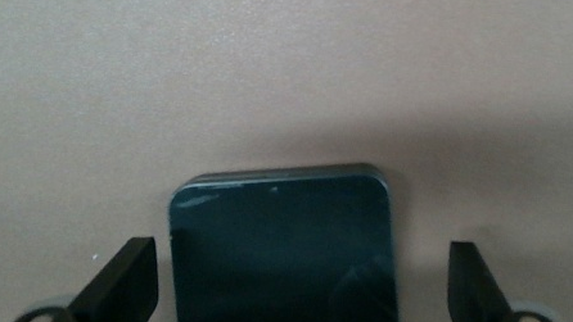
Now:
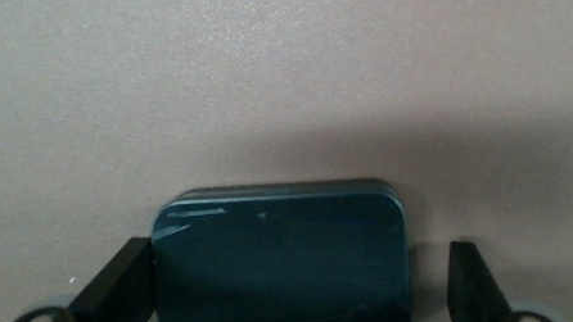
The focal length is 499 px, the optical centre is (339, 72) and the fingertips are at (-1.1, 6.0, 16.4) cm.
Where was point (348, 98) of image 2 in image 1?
[340, 92]
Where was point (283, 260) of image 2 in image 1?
[284, 234]
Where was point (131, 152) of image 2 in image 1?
[147, 142]
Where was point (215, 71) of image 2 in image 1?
[221, 69]
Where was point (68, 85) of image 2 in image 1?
[89, 83]
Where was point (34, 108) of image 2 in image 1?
[58, 103]
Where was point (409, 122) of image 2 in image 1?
[394, 114]
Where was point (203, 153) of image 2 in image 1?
[211, 142]
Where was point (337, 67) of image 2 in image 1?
[330, 65]
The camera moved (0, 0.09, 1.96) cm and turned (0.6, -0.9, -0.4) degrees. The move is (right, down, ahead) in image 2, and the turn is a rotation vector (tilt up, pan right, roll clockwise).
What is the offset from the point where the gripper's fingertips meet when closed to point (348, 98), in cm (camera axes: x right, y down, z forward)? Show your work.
In image 1: (340, 92)
Lens distortion: small
Corrected for the turn = (340, 92) rotated by (-0.6, 0.9, 0.4) degrees = (348, 97)
Shift in y = 97 - 98 = -1 px, too small to triangulate
Estimated depth ~ 15.3 cm
Right of the camera = (x - centre x) * depth / focal length = (348 - 339) * 15.3 / 499 = 0.3 cm
Down from the camera = (y - centre y) * depth / focal length = (98 - 72) * 15.3 / 499 = 0.8 cm
From the fingertips = (right, down, depth) - fingertips = (0.3, 0.8, 15.3) - (-1.1, 6.0, 16.4) = (1.4, -5.2, -1.1) cm
Would the fingertips close on that exact spot? no
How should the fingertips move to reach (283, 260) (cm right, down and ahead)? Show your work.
In image 1: (284, 234)
Lens distortion: small
Corrected for the turn = (284, 234) rotated by (-0.6, 0.9, 0.4) degrees = (291, 239)
Shift in y = 239 - 260 = -21 px
Pixels from centre = 239 - 72 = 167 px
Depth = (focal length * move down - pixels from centre * move ahead) / shift = (499 * 0.09 - 167 * 1.96) / (-21) = (44.91 - 327.32) / (-21) = -282.41 / (-21) = 13.4 cm
Right of the camera = (x - centre x) * depth / focal length = (283 - 339) * 13.4 / 499 = -1.5 cm
Down from the camera = (y - centre y) * depth / focal length = (260 - 72) * 13.4 / 499 = 5.0 cm
From the fingertips = (right, down, depth) - fingertips = (-1.5, 5.0, 13.4) - (-1.1, 6.0, 16.4) = (-0.4, -1.0, -3.0) cm
Would the fingertips close on that exact spot? maybe
